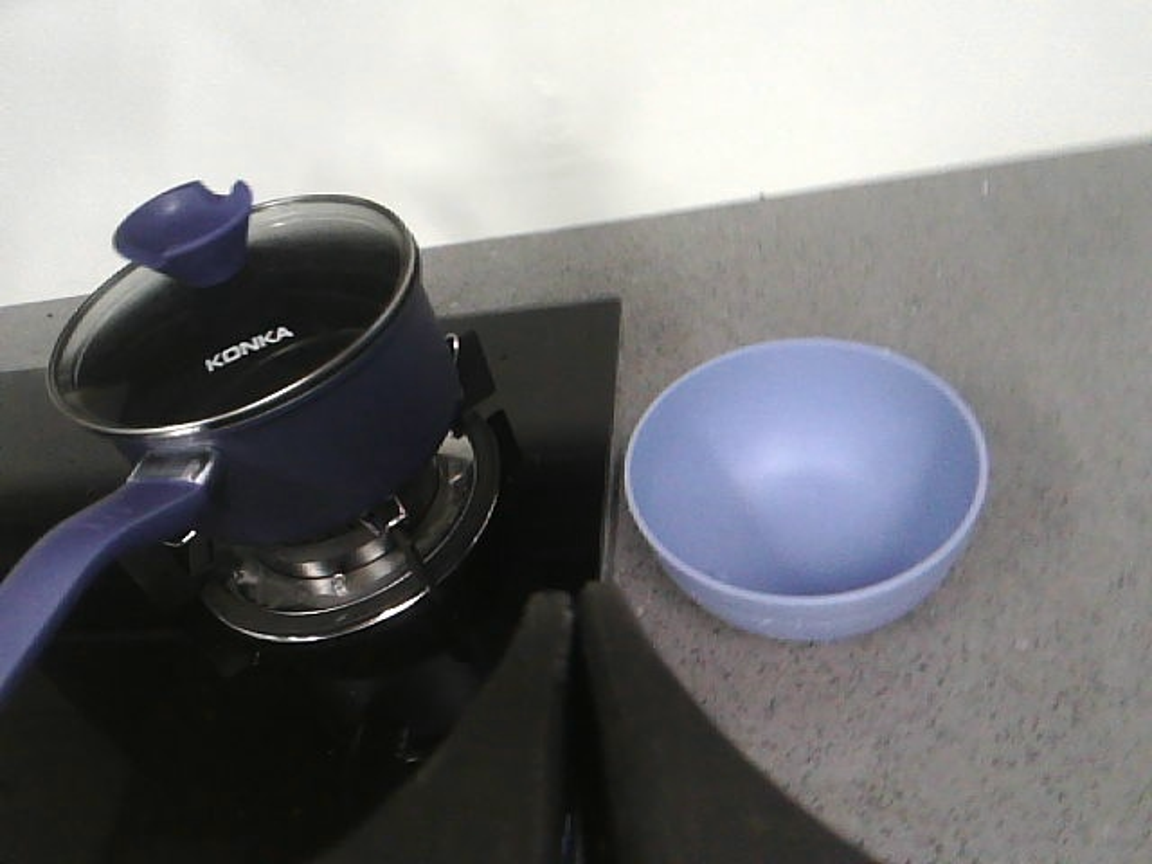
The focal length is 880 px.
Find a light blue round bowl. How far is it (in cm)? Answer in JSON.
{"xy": [809, 488], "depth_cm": 44.5}
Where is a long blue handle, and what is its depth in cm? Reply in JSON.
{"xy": [90, 560], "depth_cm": 30.1}
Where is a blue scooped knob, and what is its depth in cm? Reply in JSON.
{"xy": [186, 224], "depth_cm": 38.7}
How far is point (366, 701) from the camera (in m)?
0.41
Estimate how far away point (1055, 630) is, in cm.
37.5
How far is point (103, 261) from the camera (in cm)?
73.6
